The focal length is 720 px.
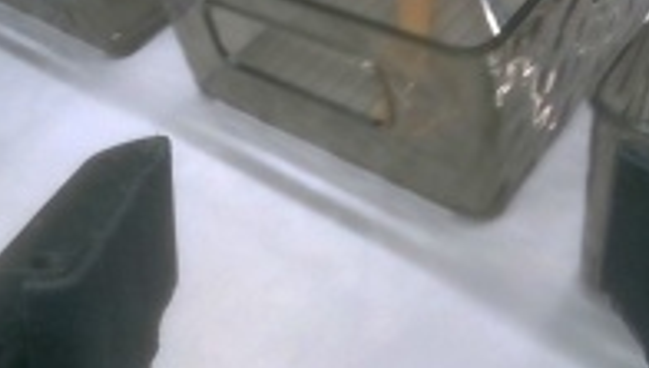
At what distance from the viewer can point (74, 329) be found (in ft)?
0.222

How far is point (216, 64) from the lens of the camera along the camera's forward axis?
0.955 feet

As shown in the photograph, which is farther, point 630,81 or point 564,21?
point 564,21

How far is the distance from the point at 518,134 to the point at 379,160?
5.1cm

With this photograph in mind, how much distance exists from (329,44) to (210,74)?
0.288 ft

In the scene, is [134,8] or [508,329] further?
[134,8]

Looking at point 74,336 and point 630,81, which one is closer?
point 74,336

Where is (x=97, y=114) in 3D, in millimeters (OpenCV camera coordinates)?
(-103, -32, 325)

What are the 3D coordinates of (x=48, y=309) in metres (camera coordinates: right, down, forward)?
(-0.025, 0.011, 0.067)

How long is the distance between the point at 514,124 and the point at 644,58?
1.76 inches

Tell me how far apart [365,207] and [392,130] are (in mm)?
36

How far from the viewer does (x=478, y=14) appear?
1.044ft

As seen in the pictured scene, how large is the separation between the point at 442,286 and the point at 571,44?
9.1cm

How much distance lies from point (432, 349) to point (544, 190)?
0.235 ft

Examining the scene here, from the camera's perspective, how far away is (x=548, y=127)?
0.252 meters

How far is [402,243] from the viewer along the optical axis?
0.248 m

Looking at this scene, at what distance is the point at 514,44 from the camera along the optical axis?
19.9 centimetres

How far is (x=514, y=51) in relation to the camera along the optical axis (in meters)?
0.201

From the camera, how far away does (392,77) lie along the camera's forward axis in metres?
0.217

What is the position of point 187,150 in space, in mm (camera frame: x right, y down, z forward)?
(-57, -14, 299)

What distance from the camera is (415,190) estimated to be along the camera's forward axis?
0.257 meters

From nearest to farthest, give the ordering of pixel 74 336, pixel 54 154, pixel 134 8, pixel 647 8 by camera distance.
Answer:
pixel 74 336 → pixel 647 8 → pixel 54 154 → pixel 134 8

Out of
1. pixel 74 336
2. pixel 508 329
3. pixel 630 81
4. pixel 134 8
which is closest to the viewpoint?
pixel 74 336
